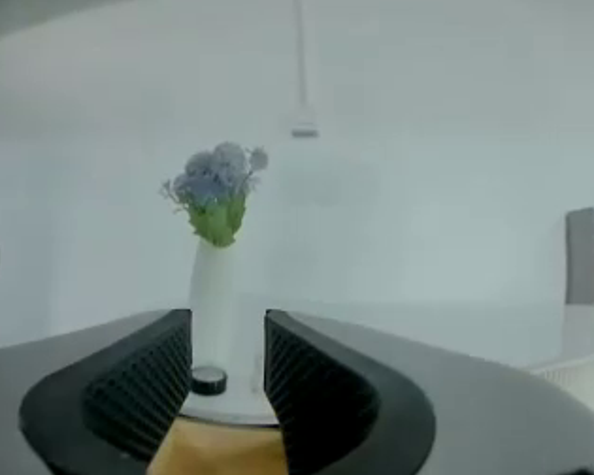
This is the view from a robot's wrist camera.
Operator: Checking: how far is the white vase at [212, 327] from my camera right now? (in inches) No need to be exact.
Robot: 16in
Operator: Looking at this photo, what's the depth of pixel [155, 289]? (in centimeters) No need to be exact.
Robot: 90cm
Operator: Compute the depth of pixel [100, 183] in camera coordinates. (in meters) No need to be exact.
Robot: 0.90m
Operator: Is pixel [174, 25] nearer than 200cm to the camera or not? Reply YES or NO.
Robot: YES
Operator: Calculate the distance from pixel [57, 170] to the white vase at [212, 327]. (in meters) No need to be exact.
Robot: 1.06m
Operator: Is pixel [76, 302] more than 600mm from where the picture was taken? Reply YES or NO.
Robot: YES
